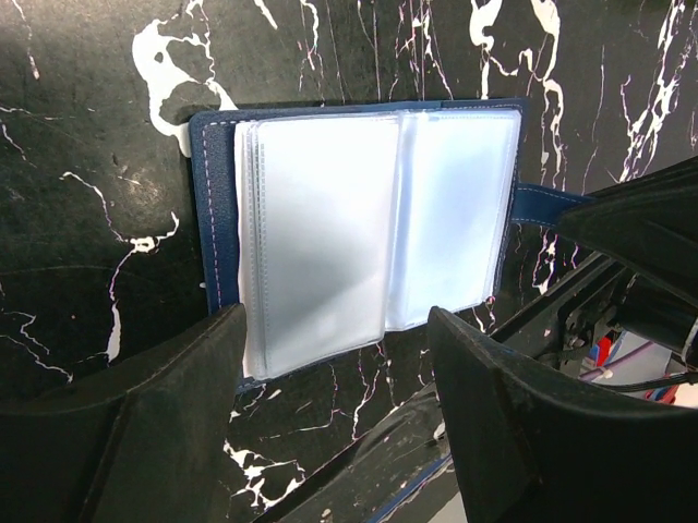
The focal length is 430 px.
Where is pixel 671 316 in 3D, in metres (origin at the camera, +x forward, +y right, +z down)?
(0.334, 0.261, 0.041)

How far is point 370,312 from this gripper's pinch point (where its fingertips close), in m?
0.035

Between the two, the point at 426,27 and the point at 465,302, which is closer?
the point at 426,27

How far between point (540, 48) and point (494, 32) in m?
0.037

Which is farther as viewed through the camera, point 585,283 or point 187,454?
point 585,283

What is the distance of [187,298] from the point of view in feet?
0.466

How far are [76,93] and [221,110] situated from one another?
3.7 centimetres

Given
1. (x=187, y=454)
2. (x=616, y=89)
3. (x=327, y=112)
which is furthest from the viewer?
(x=616, y=89)

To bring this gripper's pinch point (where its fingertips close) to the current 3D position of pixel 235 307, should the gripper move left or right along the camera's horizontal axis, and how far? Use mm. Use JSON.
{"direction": "left", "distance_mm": 32}

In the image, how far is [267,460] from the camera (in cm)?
19.2

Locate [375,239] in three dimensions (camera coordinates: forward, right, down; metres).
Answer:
(0.168, 0.014, -0.010)

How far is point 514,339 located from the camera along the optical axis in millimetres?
305

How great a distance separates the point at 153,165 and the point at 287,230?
46 mm

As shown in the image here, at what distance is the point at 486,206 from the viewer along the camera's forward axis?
0.200 metres

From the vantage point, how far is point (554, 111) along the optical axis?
0.228 m

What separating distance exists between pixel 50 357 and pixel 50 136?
0.207ft

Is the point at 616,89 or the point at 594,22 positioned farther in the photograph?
the point at 616,89

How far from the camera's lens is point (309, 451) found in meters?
0.208

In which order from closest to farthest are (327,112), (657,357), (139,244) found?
1. (139,244)
2. (327,112)
3. (657,357)

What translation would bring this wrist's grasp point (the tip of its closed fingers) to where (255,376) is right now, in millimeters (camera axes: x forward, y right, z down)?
(13, -31, 24)

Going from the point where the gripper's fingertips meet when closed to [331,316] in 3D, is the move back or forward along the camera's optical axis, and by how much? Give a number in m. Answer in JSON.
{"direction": "forward", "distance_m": 0.020}

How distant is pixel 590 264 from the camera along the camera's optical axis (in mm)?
327

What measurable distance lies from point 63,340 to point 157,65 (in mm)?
83

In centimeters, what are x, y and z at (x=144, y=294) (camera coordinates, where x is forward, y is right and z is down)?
(13.3, -6.1, 0.9)

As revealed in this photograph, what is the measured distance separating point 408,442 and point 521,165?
17.9 centimetres

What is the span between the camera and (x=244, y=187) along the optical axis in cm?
13.3

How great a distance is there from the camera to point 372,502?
0.874 feet
